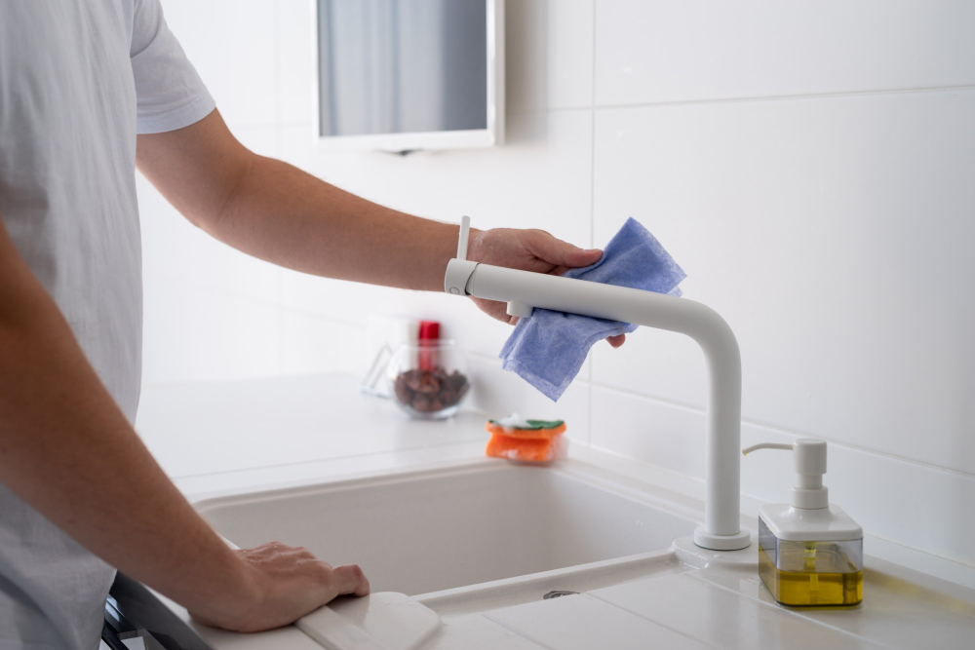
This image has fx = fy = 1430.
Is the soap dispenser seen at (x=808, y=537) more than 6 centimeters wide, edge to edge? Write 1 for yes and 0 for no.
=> 1
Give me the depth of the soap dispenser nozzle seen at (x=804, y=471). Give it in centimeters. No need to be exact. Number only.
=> 127
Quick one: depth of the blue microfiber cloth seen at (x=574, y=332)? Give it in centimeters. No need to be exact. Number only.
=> 133
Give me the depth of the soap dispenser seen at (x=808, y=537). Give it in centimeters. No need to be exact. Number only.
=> 124
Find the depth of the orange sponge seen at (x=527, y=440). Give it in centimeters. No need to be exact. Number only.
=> 176
